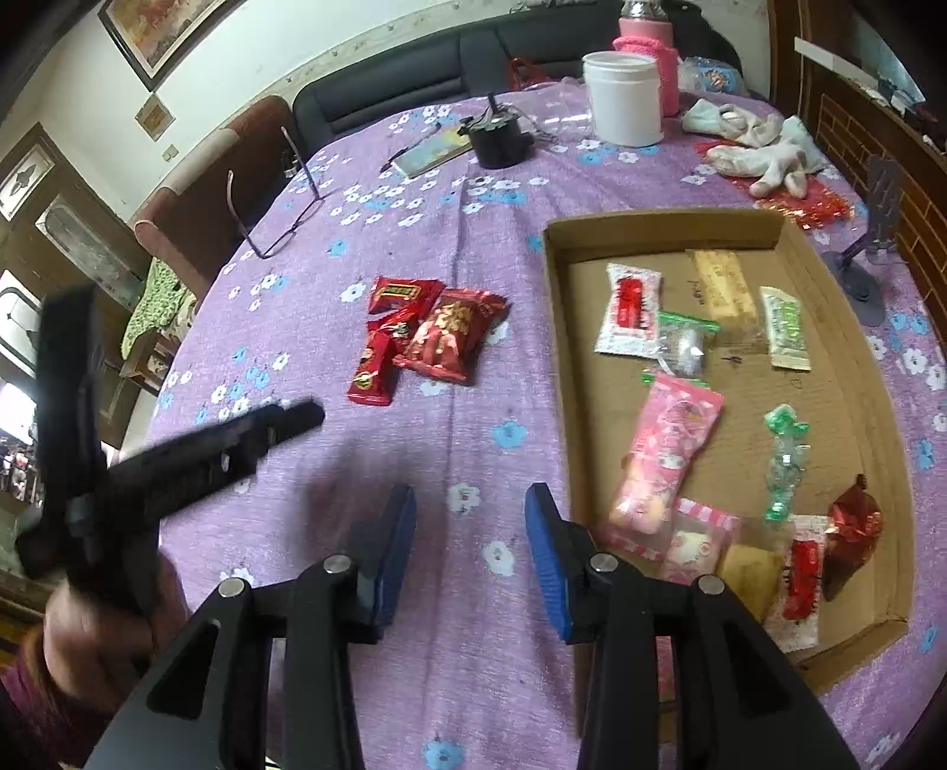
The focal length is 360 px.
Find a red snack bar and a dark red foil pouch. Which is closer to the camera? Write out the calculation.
Red snack bar: pixel (389, 292), depth: about 27.7 cm
Dark red foil pouch: pixel (445, 343), depth: about 23.1 cm
Compare the depths: 23.1 < 27.7
Answer: dark red foil pouch
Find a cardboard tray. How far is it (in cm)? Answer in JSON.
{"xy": [593, 445], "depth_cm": 19.2}
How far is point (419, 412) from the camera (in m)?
0.239
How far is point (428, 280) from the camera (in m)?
0.272
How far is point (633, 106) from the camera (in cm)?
25.9
